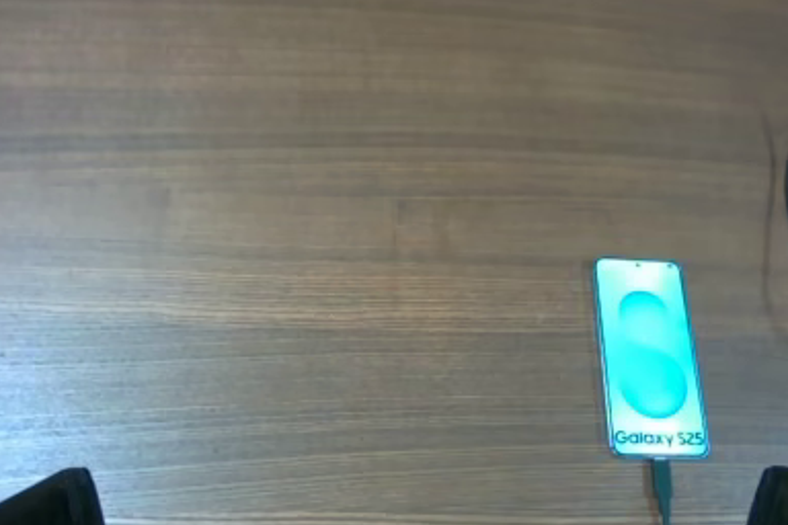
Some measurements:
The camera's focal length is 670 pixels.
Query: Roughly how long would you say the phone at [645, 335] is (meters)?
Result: My estimate is 0.143 meters.
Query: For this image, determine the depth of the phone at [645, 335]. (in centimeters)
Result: It's about 48.1 centimeters away.
